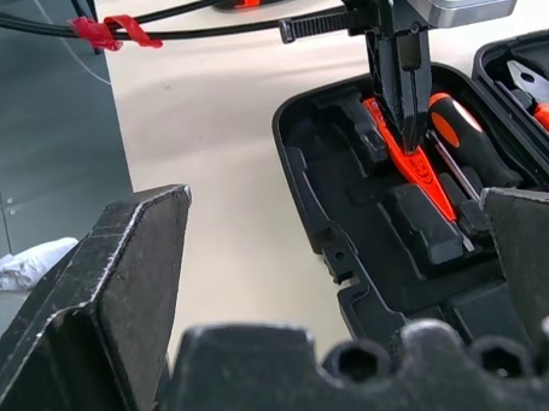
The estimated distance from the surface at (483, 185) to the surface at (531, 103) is 7 cm.
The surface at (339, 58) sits 36 cm from the camera.
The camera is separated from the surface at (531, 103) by 28 cm.
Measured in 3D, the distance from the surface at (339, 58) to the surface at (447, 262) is 19 cm.
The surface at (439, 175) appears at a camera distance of 27 cm.
